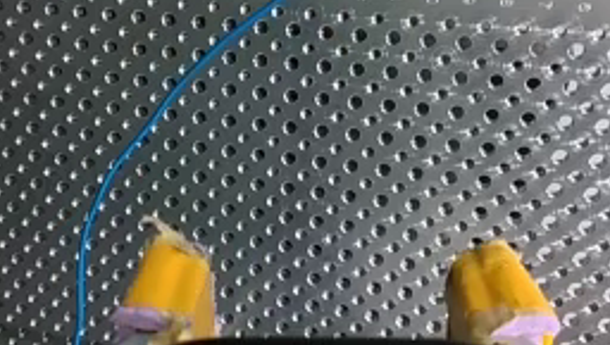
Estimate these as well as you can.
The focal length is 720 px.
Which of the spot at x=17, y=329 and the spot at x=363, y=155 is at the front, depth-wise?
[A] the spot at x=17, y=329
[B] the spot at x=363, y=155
[B] the spot at x=363, y=155
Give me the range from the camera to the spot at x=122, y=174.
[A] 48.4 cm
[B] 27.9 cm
[A] 48.4 cm
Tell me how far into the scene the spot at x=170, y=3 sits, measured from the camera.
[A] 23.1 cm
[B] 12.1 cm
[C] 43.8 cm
[C] 43.8 cm
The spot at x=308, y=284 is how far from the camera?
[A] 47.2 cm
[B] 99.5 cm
[A] 47.2 cm
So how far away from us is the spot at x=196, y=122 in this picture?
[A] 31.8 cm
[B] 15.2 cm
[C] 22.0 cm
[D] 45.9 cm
[D] 45.9 cm
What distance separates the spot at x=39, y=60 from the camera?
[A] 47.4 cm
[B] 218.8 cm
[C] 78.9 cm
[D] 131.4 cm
[A] 47.4 cm
